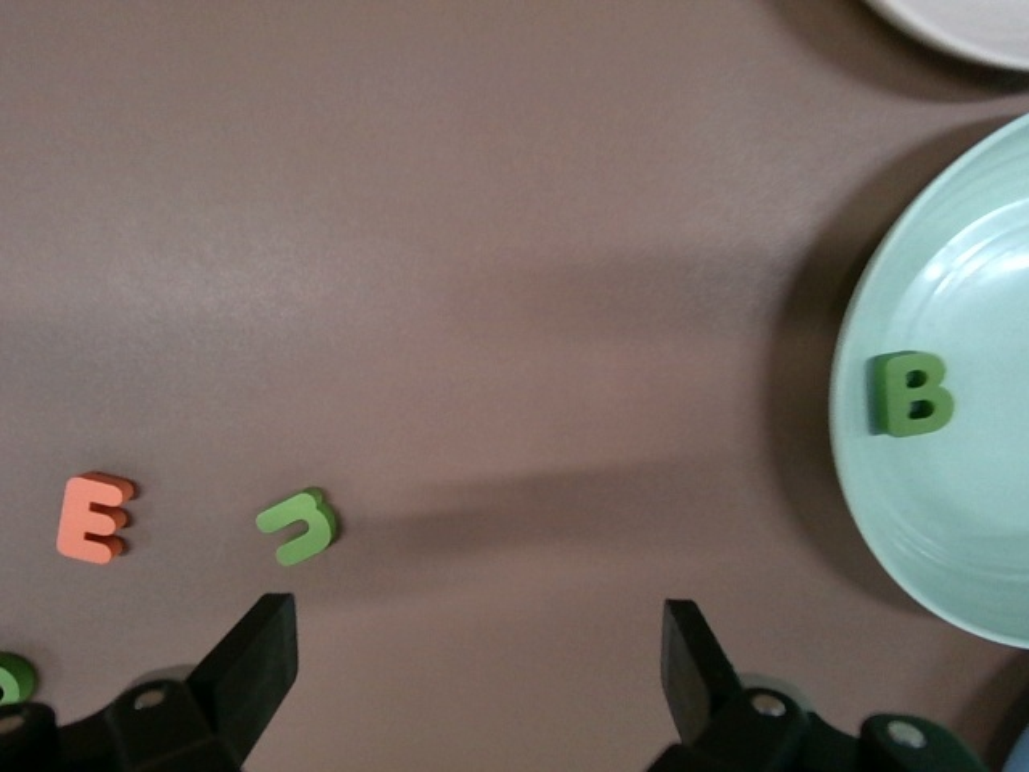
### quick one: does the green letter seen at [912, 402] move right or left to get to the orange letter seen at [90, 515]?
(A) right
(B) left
B

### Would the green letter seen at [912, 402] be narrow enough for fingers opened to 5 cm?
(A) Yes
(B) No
A

